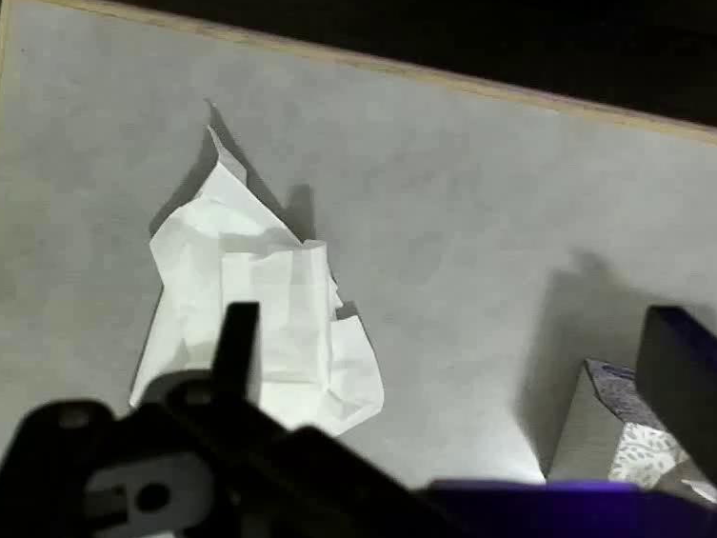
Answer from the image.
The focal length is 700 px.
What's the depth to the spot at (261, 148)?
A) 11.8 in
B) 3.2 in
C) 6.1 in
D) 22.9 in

D)

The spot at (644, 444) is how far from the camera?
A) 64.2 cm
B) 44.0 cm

B)

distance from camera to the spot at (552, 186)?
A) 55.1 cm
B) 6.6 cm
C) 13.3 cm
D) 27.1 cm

A)

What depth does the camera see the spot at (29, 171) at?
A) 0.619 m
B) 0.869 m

A)

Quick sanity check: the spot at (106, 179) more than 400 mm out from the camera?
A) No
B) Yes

B)

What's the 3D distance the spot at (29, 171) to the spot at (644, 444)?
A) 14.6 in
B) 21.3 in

B)

